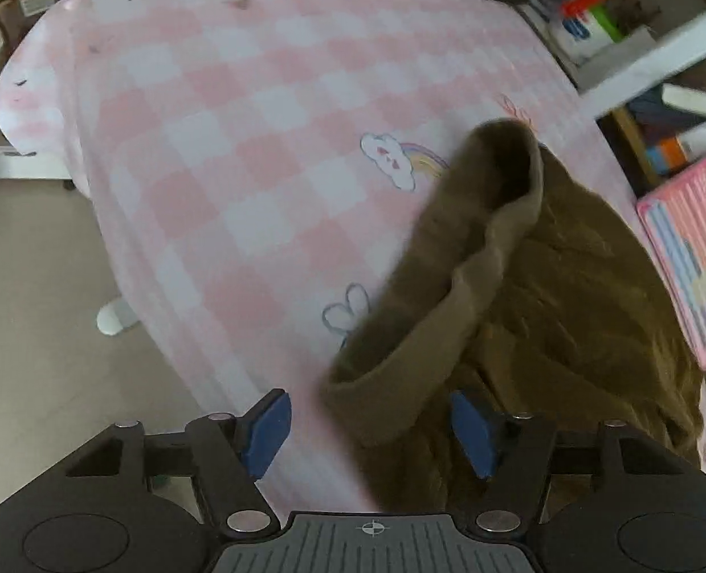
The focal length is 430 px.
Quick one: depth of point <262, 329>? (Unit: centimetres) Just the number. 16.8
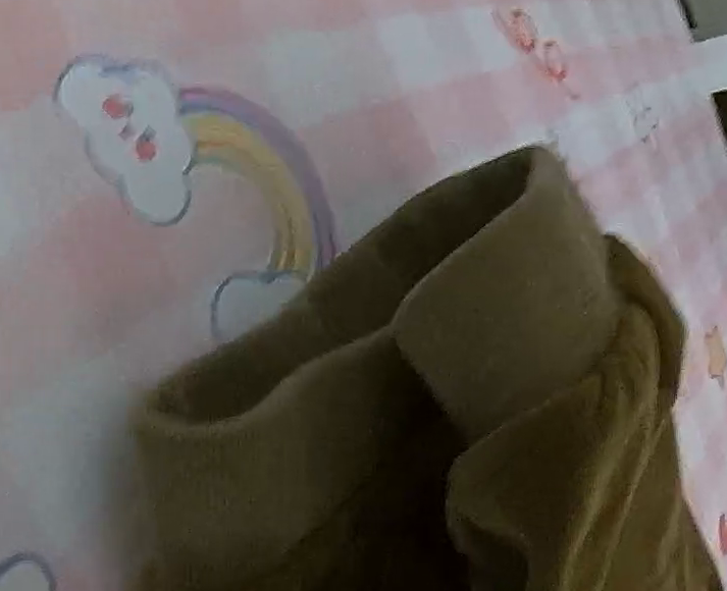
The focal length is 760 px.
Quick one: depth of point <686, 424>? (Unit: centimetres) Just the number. 34.0
